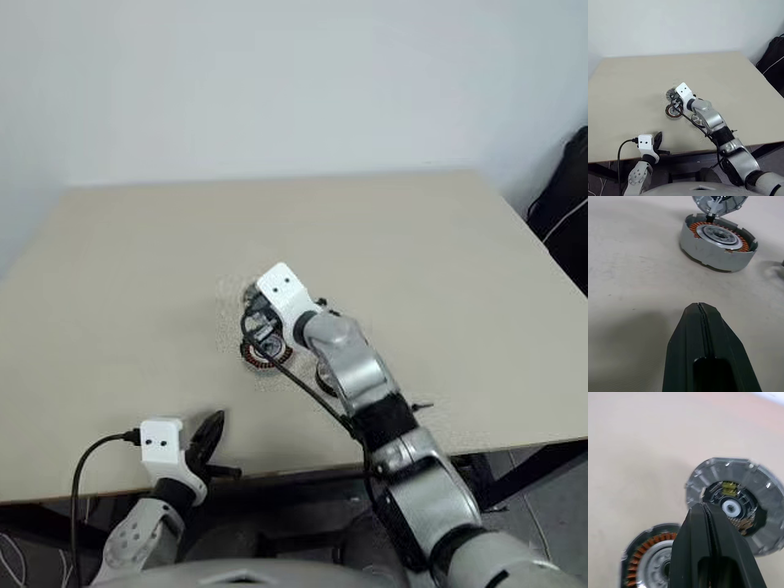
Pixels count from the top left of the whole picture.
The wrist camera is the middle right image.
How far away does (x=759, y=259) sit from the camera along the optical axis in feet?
0.755

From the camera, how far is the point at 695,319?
7.5 cm

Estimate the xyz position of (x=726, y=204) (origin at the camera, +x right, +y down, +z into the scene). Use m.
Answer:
(0.056, -0.125, 0.220)

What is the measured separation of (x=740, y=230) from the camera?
0.217 meters

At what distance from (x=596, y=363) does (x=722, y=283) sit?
129 millimetres

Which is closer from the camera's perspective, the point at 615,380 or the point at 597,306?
the point at 615,380

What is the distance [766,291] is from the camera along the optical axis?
177 mm

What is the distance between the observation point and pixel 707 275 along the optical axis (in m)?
0.171

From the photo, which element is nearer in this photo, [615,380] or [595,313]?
[615,380]

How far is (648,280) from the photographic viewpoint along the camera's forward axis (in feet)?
0.471

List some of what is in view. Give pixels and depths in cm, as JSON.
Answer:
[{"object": "motor housing", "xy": [717, 243], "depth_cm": 17.7}]

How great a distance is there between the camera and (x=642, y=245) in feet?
0.589

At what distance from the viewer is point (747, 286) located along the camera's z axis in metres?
0.176

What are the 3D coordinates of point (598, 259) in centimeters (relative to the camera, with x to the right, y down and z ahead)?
(-8.1, -3.2, 14.6)

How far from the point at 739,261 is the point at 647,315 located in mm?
116

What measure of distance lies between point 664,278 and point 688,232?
6.3 cm

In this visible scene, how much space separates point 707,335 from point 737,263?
0.423 ft

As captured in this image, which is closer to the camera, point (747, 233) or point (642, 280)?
point (642, 280)
